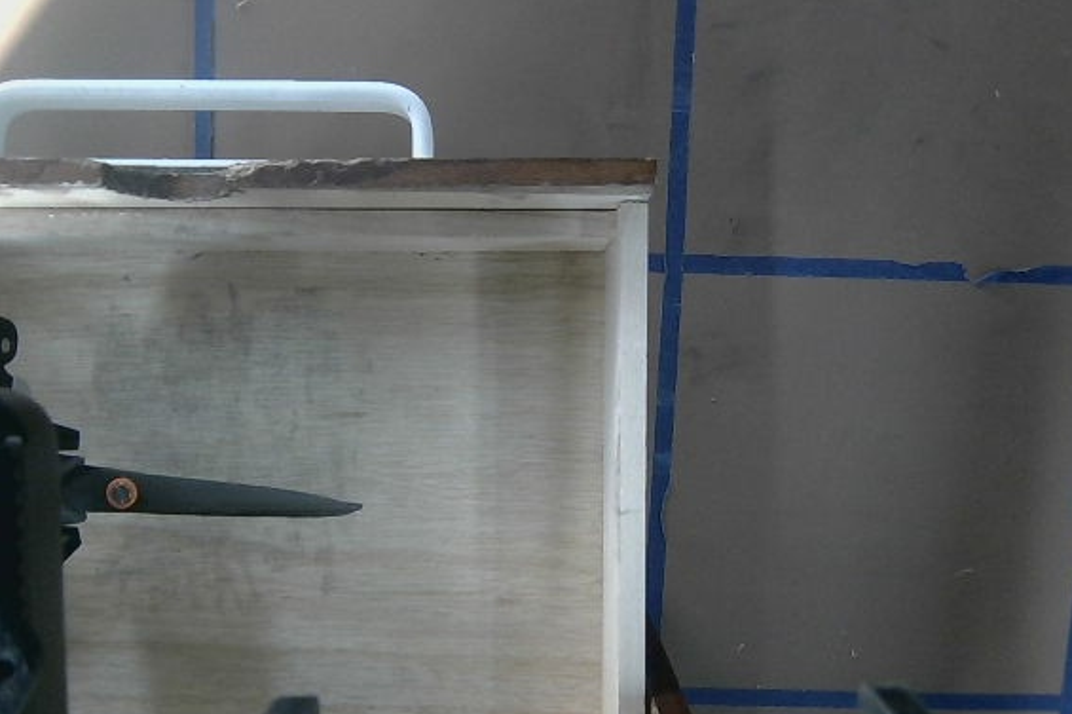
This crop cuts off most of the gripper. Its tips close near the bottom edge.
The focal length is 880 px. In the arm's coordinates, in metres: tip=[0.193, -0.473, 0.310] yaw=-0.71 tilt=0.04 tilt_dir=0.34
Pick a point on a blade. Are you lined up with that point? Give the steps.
Blade: pixel (93, 488)
Spot straight below the gripper: (543, 503)
Error right in the image ≈ -0.149 m
Error up in the image ≈ 0.020 m
Image right, in the arm's axes = (cos(yaw), sin(yaw)) = (cos(-0.71), sin(-0.71)) = (0.758, -0.652)
Image up, in the arm's axes = (-sin(yaw), cos(yaw)) = (0.652, 0.758)
Move = error right · image right + error up · image up = -0.149 · (0.758, -0.652) + 0.020 · (0.652, 0.758) = (-0.100, 0.112) m
New position = tip + move = (0.193, -0.473) + (-0.100, 0.112) = (0.093, -0.361) m
Distance to move = √((-0.100)² + 0.112²) = 0.150 m
Lined up (within 0.02 m)? 0.150 ≥ 0.02, so no
